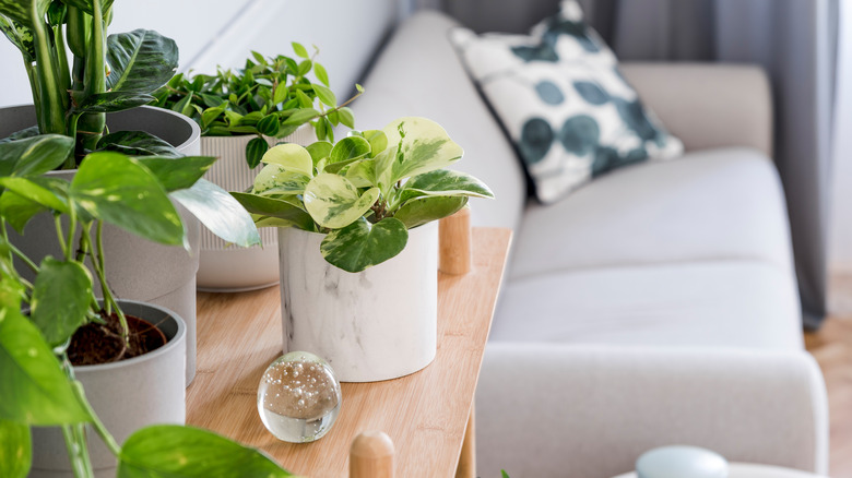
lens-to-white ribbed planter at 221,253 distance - 1.45 meters
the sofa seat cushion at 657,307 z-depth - 2.65 meters
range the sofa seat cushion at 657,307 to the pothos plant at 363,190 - 1.48 meters
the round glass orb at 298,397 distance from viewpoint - 1.19 meters
